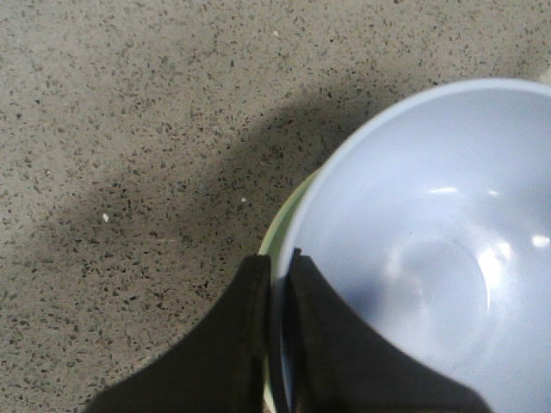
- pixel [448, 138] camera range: 14.2 cm
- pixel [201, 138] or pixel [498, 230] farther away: Pixel [201, 138]
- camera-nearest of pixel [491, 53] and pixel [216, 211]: Pixel [216, 211]
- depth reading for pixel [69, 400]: 18.6 cm
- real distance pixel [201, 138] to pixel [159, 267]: 6.5 cm
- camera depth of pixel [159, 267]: 19.9 cm
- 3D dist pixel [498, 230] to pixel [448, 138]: 4.8 cm
